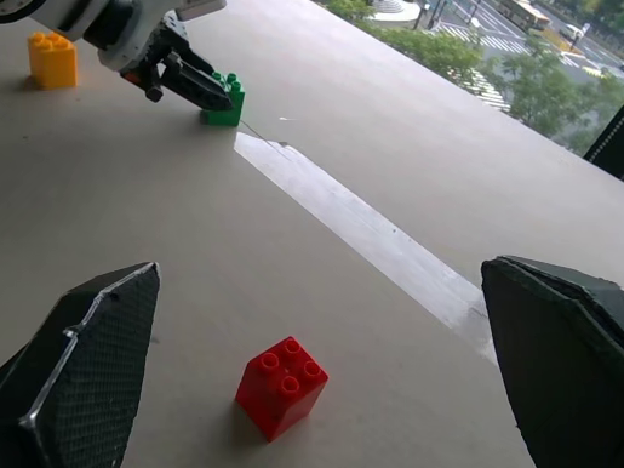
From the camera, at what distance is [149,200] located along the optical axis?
35.0 cm

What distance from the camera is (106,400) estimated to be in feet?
0.237

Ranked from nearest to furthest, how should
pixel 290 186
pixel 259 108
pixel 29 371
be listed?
1. pixel 29 371
2. pixel 290 186
3. pixel 259 108

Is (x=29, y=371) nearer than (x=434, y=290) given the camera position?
Yes

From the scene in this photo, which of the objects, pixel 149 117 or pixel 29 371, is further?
pixel 149 117

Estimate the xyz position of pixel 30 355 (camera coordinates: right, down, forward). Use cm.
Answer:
(-3.9, 1.7, 6.3)

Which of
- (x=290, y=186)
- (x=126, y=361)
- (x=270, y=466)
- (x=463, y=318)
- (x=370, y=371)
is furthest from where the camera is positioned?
(x=290, y=186)

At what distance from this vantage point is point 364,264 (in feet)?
1.197

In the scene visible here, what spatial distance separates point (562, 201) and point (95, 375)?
0.555 metres

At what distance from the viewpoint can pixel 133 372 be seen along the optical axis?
8.5 cm

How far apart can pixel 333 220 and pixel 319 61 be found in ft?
1.114

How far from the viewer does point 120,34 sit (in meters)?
0.373

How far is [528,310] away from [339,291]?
0.838ft

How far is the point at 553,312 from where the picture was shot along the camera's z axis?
0.250ft

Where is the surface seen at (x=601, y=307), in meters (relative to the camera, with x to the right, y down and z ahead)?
(0.043, 0.011, 0.073)

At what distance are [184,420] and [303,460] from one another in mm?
63

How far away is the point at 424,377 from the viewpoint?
0.300 meters

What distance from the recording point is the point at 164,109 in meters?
0.448

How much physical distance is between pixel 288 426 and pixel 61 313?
199mm

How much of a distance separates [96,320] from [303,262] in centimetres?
27.8

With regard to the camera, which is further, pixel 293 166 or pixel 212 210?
pixel 293 166

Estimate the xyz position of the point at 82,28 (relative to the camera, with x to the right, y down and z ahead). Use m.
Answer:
(-0.179, -0.161, 0.356)

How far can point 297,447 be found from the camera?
0.244m
